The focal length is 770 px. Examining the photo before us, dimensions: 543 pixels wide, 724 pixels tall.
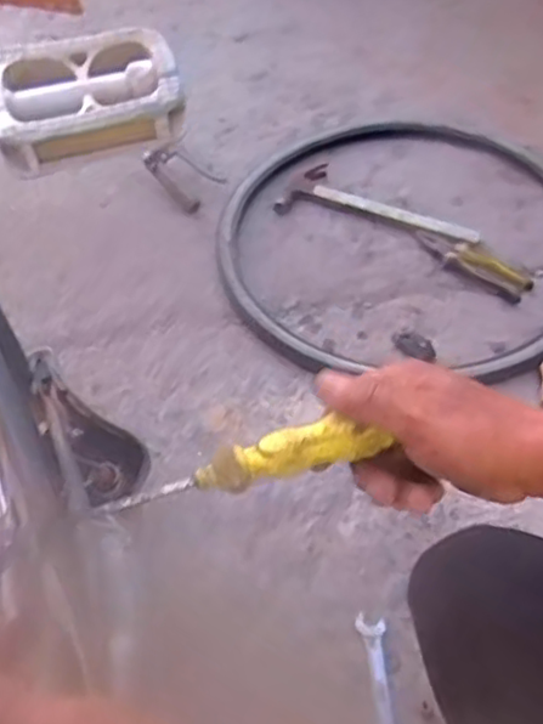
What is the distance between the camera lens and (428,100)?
1455 millimetres

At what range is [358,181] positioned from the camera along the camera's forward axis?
1330 millimetres

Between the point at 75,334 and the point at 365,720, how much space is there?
2.262 ft

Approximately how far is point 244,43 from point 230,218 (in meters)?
0.741

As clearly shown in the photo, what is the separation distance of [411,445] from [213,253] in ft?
2.888

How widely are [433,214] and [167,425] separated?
0.587 meters

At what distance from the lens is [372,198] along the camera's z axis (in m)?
1.278

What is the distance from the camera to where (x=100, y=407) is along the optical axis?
1057mm

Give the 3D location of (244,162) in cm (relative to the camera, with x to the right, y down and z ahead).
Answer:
(-4.6, -34.6, 133.8)

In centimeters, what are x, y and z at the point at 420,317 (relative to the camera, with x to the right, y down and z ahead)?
(22.4, -6.6, 114.3)

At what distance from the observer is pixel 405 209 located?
1269mm

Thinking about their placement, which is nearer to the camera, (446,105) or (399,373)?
(399,373)

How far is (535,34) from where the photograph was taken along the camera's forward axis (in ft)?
5.566

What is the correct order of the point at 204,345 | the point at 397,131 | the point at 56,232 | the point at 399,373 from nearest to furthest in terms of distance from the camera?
1. the point at 399,373
2. the point at 204,345
3. the point at 56,232
4. the point at 397,131

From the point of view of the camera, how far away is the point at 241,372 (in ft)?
3.556

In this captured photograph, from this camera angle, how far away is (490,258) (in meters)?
1.164

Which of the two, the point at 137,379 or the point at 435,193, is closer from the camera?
the point at 137,379

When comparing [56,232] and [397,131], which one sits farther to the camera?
[397,131]

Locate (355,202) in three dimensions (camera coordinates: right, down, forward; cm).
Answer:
(13.8, -26.3, 126.5)

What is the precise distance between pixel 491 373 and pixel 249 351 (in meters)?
0.344

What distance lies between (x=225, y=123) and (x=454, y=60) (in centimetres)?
49.5

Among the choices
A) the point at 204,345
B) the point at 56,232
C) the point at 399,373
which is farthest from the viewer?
the point at 56,232

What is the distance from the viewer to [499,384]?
1065 millimetres
